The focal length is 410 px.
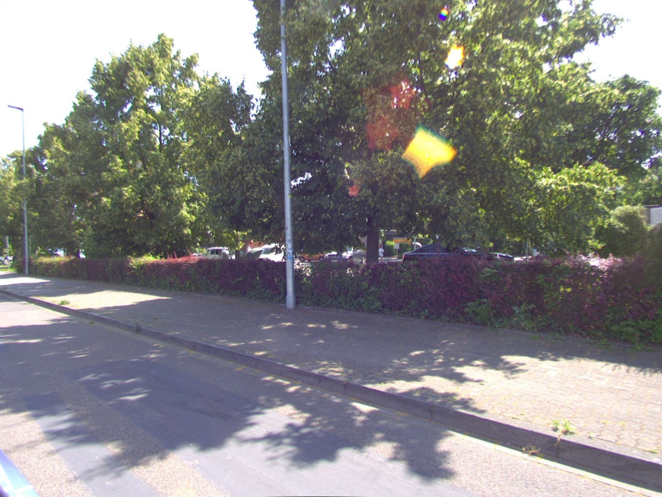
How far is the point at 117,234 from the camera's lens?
17963 mm

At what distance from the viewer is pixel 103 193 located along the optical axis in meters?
18.3

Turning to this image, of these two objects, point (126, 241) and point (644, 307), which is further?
point (126, 241)

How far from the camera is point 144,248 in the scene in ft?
62.5

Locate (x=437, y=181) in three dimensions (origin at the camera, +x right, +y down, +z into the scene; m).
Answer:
(1.96, -1.21, 7.72)

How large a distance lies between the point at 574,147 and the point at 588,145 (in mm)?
220

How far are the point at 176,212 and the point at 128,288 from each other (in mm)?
3477

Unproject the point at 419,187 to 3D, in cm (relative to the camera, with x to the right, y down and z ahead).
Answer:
(152, -102, 714)

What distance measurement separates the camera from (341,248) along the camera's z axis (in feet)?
42.7

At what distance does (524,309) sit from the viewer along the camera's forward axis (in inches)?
247

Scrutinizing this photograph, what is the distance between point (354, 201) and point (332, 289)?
213cm

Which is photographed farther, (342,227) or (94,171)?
(94,171)

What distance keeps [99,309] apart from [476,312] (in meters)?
9.09

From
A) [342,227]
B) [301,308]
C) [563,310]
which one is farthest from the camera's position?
[342,227]

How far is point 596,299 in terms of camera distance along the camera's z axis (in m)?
5.72

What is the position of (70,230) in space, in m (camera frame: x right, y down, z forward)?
(-16.97, -1.15, 26.34)

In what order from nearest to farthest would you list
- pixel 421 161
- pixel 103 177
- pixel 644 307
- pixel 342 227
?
pixel 644 307 < pixel 421 161 < pixel 342 227 < pixel 103 177

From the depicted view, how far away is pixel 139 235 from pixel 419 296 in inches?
518

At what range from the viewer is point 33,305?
12429mm

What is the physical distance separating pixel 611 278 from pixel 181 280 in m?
10.9

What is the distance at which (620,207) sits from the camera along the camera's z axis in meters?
10.9

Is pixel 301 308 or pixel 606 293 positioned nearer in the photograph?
pixel 606 293

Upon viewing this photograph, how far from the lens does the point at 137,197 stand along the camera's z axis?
17.8 metres
